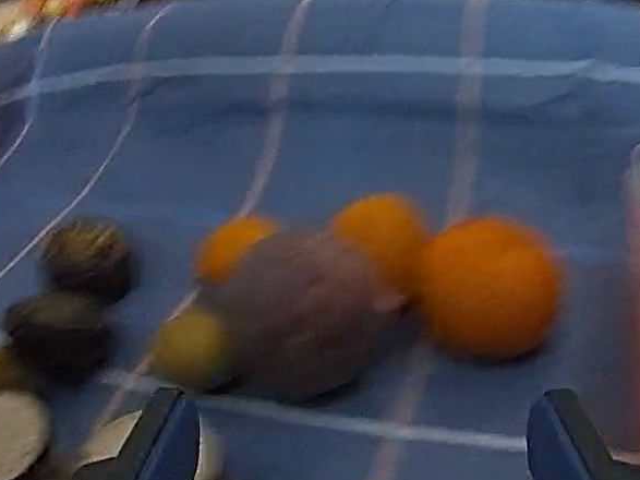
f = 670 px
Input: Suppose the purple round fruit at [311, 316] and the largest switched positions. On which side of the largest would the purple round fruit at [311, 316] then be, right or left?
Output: right
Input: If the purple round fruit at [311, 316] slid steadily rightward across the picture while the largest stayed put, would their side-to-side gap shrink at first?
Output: yes
